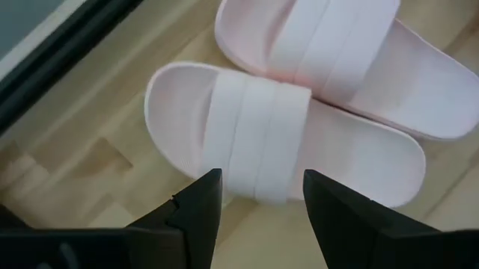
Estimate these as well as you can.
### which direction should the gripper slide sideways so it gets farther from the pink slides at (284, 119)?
Left

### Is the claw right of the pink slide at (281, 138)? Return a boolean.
False

